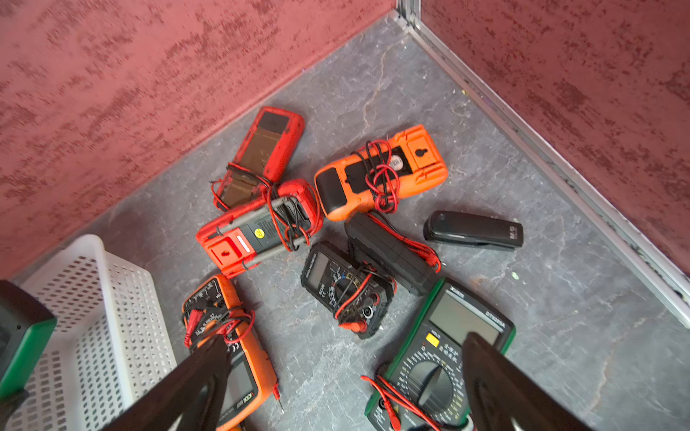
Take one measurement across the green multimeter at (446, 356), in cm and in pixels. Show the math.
Actual size ≈ 12.3 cm
Edges: (418, 405), (481, 299)
Apparent size = sqrt((481 - 418)^2 + (405 - 299)^2) = 123 px
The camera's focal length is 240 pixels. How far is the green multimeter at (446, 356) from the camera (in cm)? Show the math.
Depth = focal length * actual size / apparent size = 240 * 12.3 / 123 = 24.0 cm
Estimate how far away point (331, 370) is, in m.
0.312
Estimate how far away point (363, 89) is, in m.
0.422
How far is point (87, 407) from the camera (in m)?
0.376
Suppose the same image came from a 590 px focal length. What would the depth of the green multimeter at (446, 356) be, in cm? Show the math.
Depth = focal length * actual size / apparent size = 590 * 12.3 / 123 = 59.0 cm
